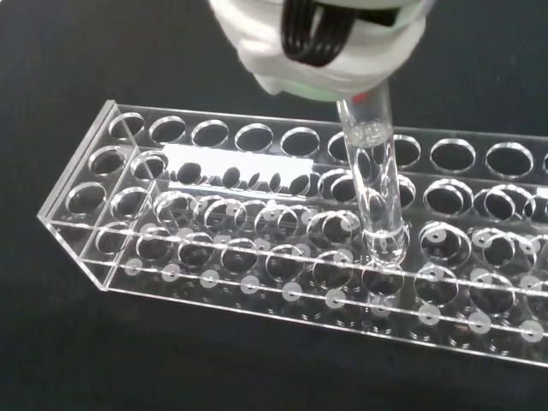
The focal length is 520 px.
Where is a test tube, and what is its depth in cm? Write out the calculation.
Pixel: (376, 184)
Opposite edges: (353, 178), (397, 173)
Span in the image = √((397 − 353)² + (178 − 173)²) = 44 px
Actual span ≈ 1.7 cm
Depth = focal length × actual span ÷ span in the image = 520 × 1.7 ÷ 44 = 20.1 cm
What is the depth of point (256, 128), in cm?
26.4
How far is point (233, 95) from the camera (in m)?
0.379
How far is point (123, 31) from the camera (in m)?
0.444
